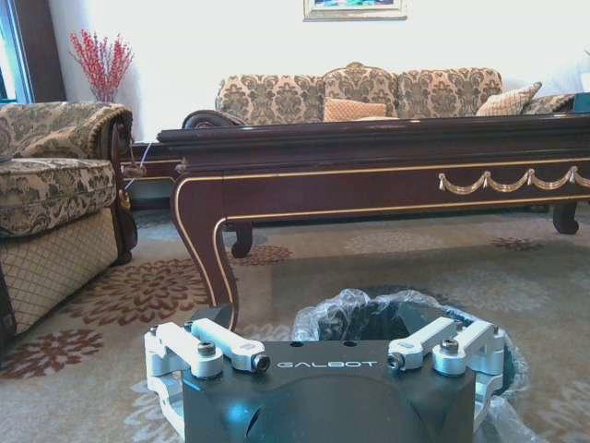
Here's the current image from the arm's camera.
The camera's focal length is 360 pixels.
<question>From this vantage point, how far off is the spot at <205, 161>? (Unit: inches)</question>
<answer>Approximately 31.4 inches.</answer>
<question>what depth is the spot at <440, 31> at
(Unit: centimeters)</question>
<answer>281.6 centimeters, roughly.</answer>
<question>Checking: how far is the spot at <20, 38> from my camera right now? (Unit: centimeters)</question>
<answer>226.6 centimeters, roughly.</answer>
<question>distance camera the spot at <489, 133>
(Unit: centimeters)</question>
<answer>I'd estimate 82.0 centimeters.</answer>
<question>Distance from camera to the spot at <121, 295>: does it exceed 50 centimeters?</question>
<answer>Yes.</answer>
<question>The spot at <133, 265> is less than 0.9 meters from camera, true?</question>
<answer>No.</answer>
